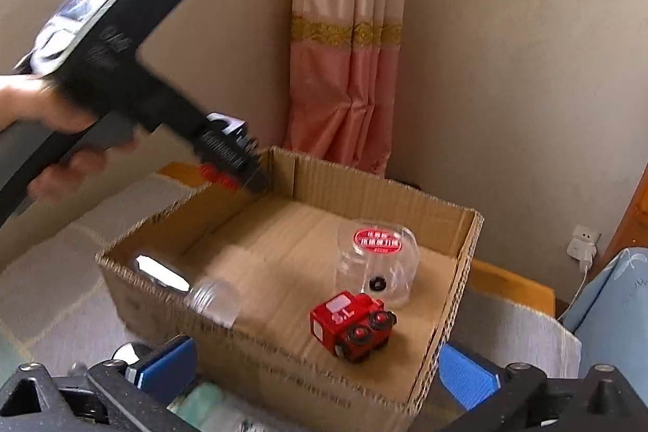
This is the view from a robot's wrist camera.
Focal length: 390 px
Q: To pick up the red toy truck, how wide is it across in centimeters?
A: Approximately 5.5 cm
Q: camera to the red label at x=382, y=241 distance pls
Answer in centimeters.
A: Approximately 34.2 cm
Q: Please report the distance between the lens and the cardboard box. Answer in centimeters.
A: Approximately 39.7 cm
